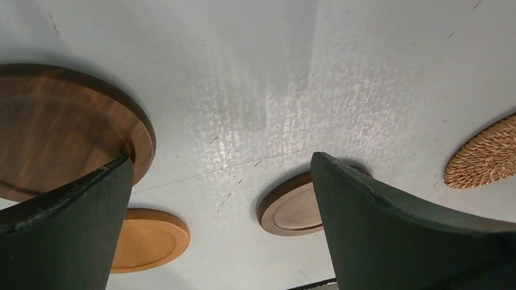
Would the tan coaster at x=488, y=159 remain out ahead of the end effector after it moves 2 cm forward? Yes.
What's the horizontal offset of the tan coaster at x=488, y=159 from the tool tip in this view? Use centimeters. Number only. Count left as positive. -20
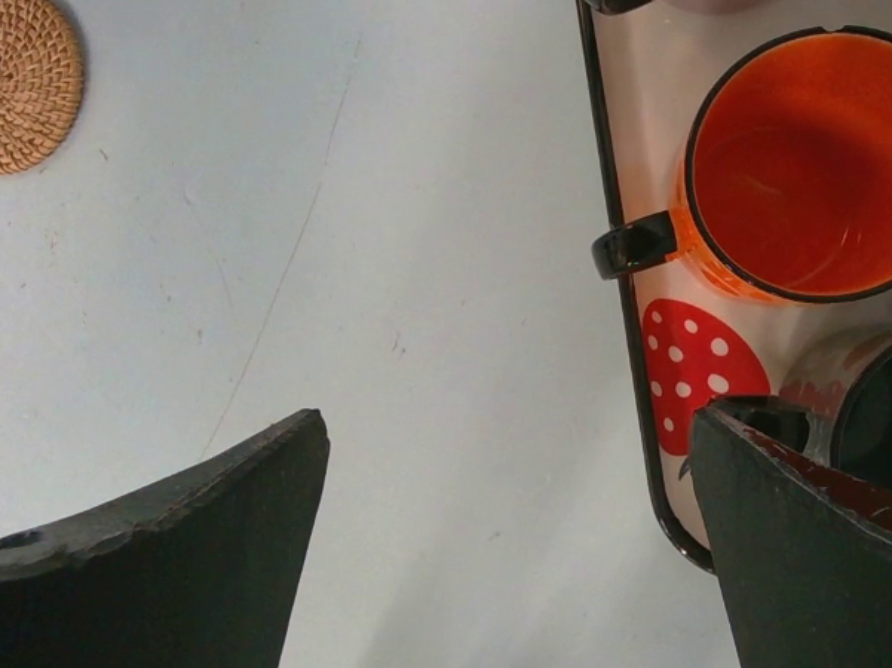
Would the strawberry-print tray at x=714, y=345 remain out ahead of the end effector after it moves 4.2 cm forward? Yes.
What's the horizontal offset of the strawberry-print tray from the tool tip in this view? Use centimeters. Number only. Count left as positive. -9
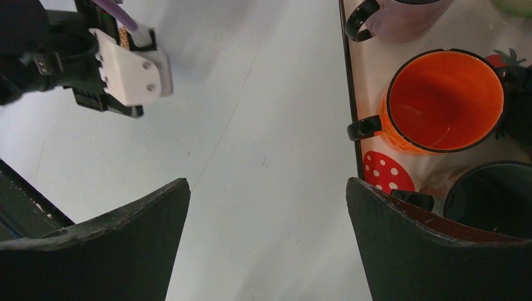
Would the strawberry-print tray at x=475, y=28 remain out ahead of the end effector after it moves 9 cm forward? Yes.
What's the horizontal offset of the orange cup from the tool tip in this view? Use centimeters. Number only. Positive means left. -19
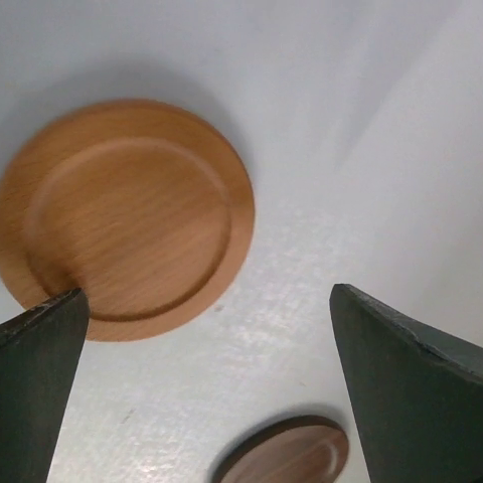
What's the horizontal offset of the tan coaster at x=122, y=220 from the tool tip in this view? Use centimeters. Number only. Count left as positive. 3
